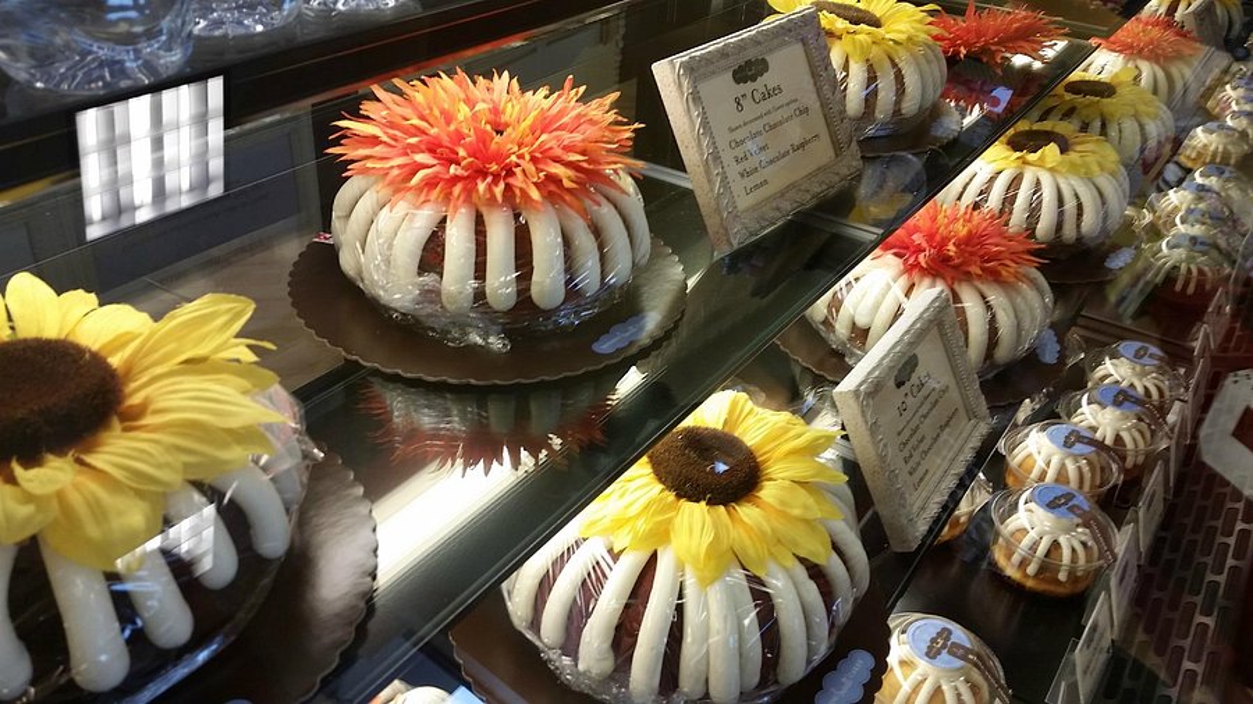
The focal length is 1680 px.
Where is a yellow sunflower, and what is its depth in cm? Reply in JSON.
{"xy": [726, 491], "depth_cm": 99.4}
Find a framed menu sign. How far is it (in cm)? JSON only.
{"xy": [915, 416], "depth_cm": 120.3}
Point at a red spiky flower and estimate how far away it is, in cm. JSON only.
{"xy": [487, 142], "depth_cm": 91.2}
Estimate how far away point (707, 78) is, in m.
1.04
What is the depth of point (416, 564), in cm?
81.5
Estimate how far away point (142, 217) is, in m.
0.95
